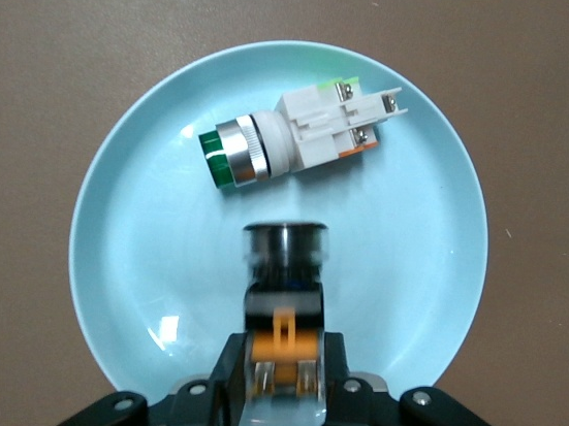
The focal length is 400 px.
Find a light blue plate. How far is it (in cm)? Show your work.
Pixel: (158, 268)
Endpoints: (72, 224), (484, 216)
Apparent size = √((484 - 72)² + (224 - 216)²) = 412 px
Real size ≈ 18.1 cm
Depth = focal length · real size / apparent size = 400 · 18.1 / 412 = 17.6 cm
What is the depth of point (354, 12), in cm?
19.1
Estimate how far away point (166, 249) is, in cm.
17.6
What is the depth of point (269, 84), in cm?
17.6
